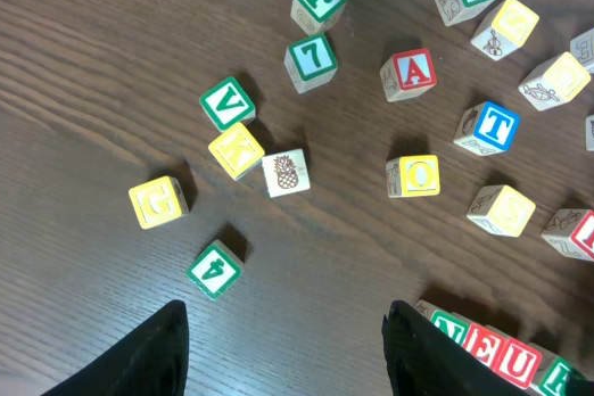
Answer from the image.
**Question:** Grasp planning: width of the yellow cube at (237,150)?
**Answer:** Roughly 2.9 centimeters.

**Question:** How far is the red-edged cube at (409,71) from me, looking through this camera?
**Answer:** 27.6 centimeters.

**Question:** How far back from the lens is the pineapple drawing at (287,178)?
**Answer:** Roughly 26.6 centimeters.

